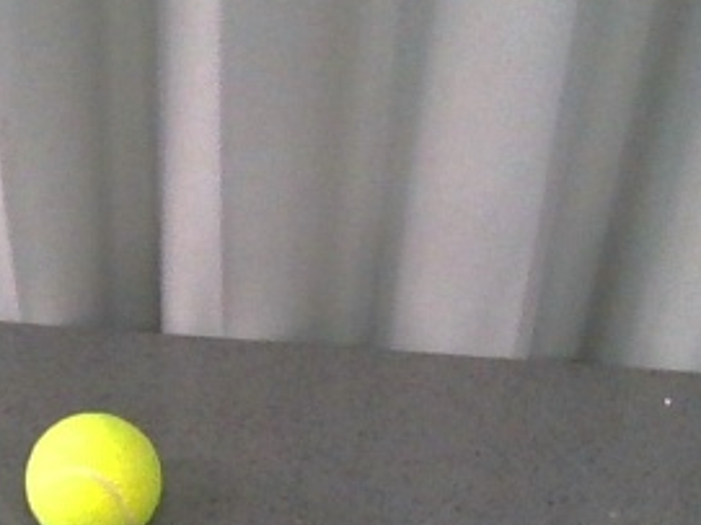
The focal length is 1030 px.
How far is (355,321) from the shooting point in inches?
28.69

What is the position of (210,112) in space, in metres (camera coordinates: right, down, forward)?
(-0.087, -0.091, 0.636)

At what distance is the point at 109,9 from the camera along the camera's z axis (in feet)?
2.063

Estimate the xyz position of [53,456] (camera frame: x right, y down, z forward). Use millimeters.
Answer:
(-144, 94, 481)

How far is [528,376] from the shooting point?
2.288 feet

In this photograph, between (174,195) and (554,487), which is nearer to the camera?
(554,487)

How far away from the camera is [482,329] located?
0.716m

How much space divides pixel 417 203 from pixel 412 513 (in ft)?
0.700

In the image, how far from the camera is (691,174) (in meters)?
0.683

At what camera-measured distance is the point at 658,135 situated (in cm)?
68.2

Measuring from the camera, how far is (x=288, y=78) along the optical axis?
24.95 inches

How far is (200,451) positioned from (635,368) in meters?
0.310

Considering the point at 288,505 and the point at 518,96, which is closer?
the point at 288,505

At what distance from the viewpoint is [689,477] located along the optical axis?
0.611m

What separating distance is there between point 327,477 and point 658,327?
0.907 ft

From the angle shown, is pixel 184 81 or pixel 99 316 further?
pixel 99 316

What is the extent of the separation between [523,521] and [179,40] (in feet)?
1.111

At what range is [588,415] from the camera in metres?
0.662

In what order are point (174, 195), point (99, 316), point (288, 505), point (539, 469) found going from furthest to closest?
point (99, 316) → point (174, 195) → point (539, 469) → point (288, 505)

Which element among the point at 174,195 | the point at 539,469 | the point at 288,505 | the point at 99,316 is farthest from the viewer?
the point at 99,316

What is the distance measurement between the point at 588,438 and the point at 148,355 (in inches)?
11.10

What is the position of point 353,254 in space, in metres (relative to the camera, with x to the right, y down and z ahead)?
(0.000, -0.004, 0.705)

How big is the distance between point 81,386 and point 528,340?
0.303m
